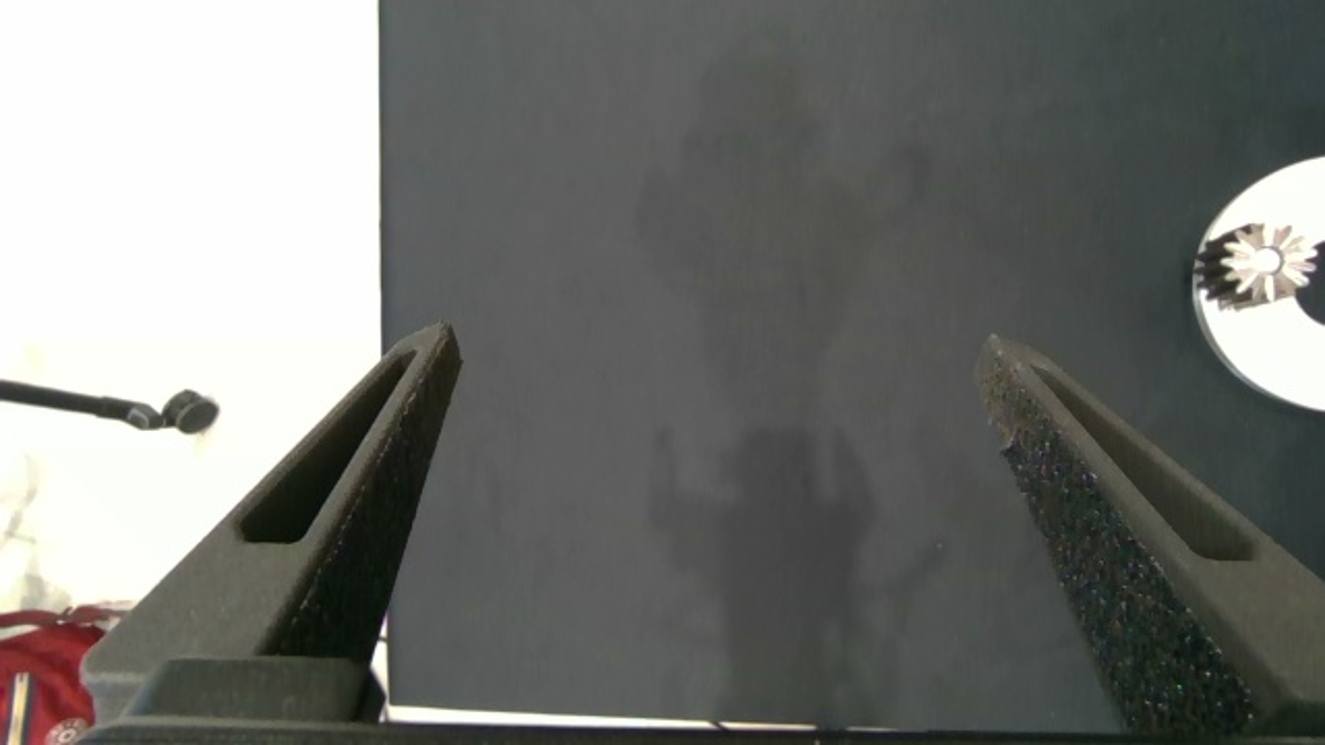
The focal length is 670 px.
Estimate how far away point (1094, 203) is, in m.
0.399
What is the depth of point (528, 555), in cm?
44.8
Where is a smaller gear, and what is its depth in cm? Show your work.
Pixel: (1257, 259)
Endpoints: (1248, 226), (1264, 303)
Span in pixels = √((1264 - 1248)² + (303 - 226)²) = 79 px
True span ≈ 4.3 cm
Distance from the camera = focal length · true span / span in pixels = 670 · 4.3 / 79 = 36.5 cm
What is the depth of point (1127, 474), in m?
0.096
